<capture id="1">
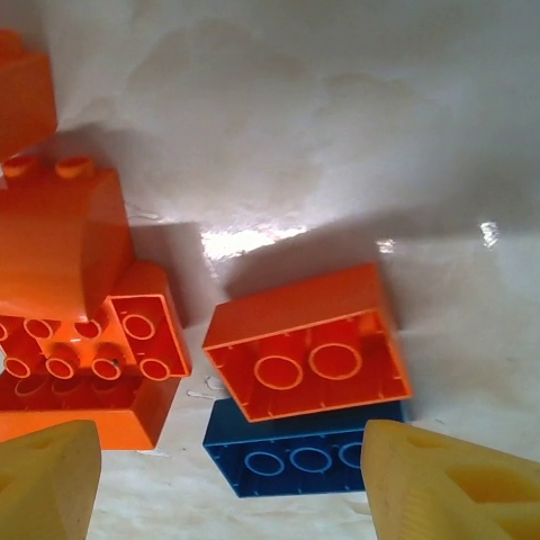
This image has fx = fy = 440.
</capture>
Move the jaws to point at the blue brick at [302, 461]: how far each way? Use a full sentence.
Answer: The alignment correction needed for the blue brick at [302, 461] in the gripper frame is 0.023m right and 0.044m down.
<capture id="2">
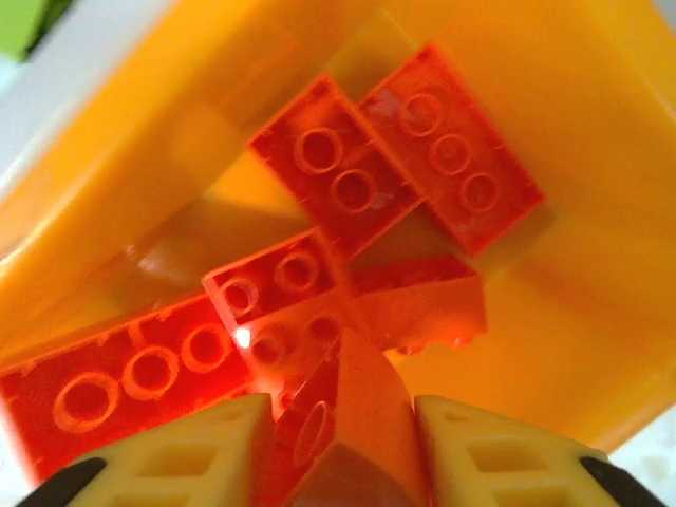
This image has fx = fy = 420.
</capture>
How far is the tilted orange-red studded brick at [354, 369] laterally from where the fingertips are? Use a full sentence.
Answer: The TCP must translate sideways to align with the tilted orange-red studded brick at [354, 369], by 0.003m right.
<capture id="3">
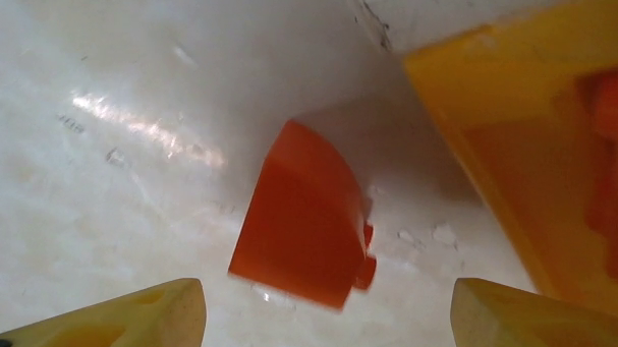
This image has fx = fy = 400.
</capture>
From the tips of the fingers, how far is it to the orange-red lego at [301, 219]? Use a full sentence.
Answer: The orange-red lego at [301, 219] is located 0.021m from the end effector's fingertips.
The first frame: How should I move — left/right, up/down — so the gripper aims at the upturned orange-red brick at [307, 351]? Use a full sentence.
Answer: The in-plane displacement between the gripper axis and the upturned orange-red brick at [307, 351] amounts to 0.020m right and 0.003m up.
